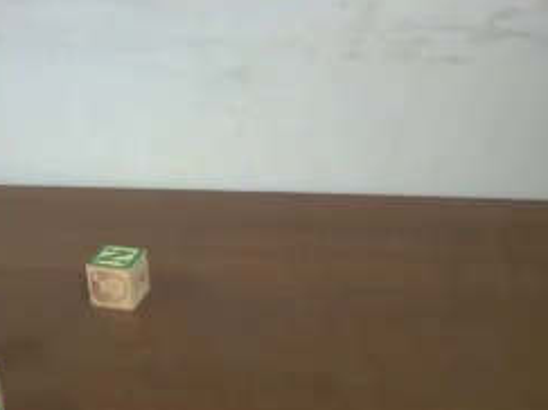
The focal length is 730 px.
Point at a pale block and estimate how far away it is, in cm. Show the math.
Location: (116, 271)
Endpoints: (86, 278), (149, 278)
Apparent span = 149 - 86 = 63 px
Real span ≈ 4.0 cm
Distance = focal length * real span / apparent span = 730 * 4.0 / 63 = 46.3 cm
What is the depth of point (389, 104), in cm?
58.5
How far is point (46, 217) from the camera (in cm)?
59.9
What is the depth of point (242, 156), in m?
0.621
